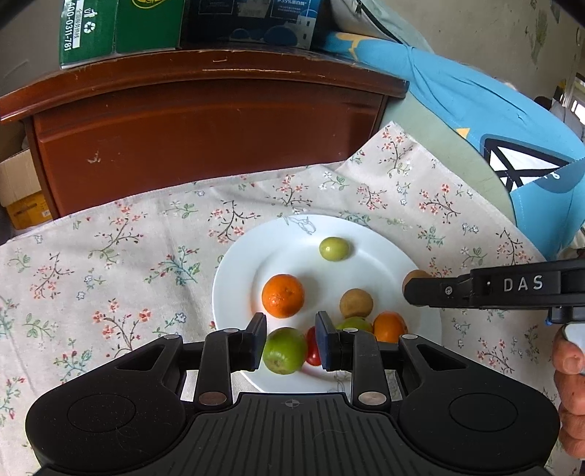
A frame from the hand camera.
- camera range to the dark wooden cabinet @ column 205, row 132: 0.256m
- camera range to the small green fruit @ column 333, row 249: 0.251m
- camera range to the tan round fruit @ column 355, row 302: 0.209m
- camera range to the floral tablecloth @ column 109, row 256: 0.215m
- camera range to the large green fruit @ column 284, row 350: 0.159m
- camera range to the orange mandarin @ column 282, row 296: 0.195m
